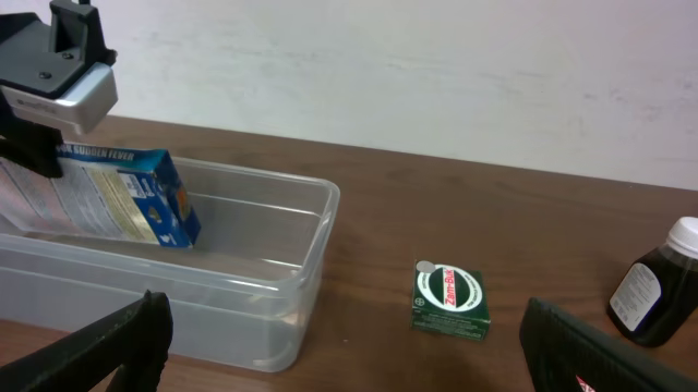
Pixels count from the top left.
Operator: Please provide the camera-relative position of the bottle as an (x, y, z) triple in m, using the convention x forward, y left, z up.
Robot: (0.284, -0.248, -0.088)
